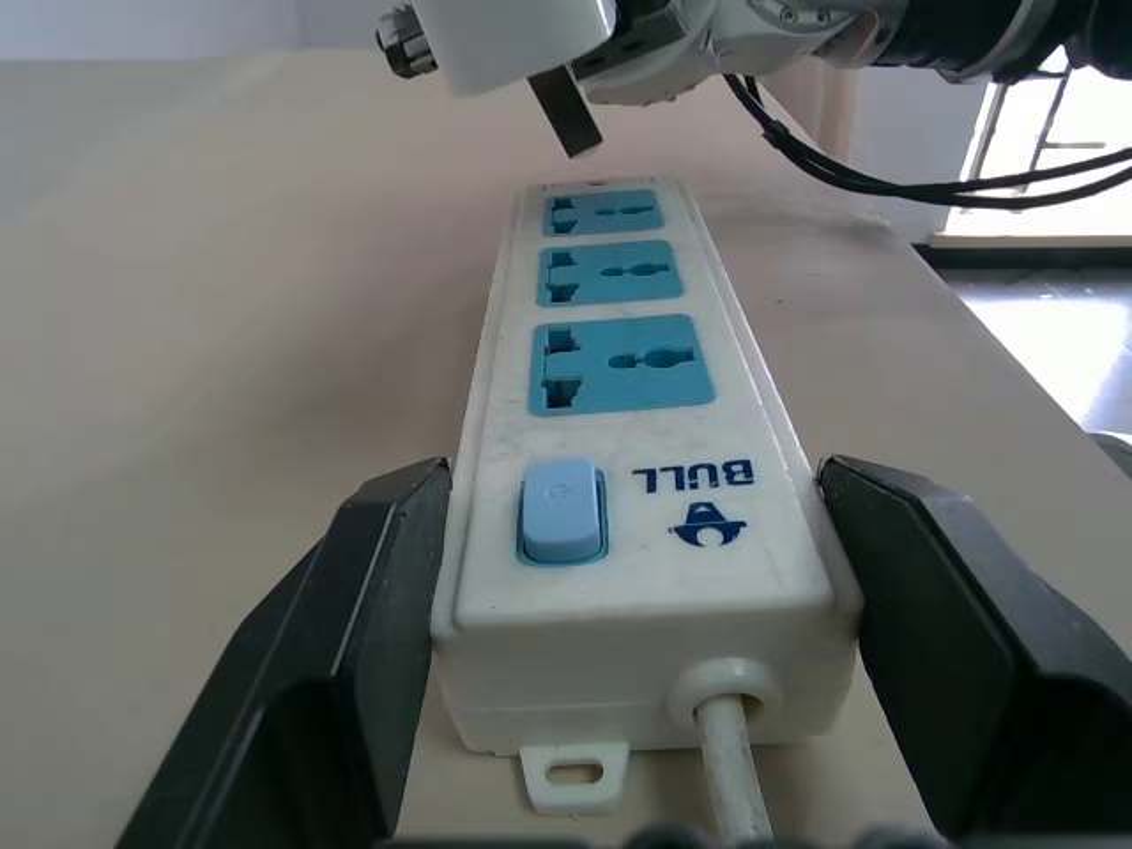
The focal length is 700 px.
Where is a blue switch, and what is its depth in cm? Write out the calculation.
Pixel: (559, 512)
Edge pixels: (520, 512), (602, 512)
Size in the image = 602 − 520 = 82 px
Real size ≈ 1.2 cm
Depth = focal length × real size ÷ size in the image = 700 × 1.2 ÷ 82 = 10.2 cm
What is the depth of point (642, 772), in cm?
10.7
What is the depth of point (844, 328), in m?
0.217
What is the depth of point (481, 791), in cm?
10.4
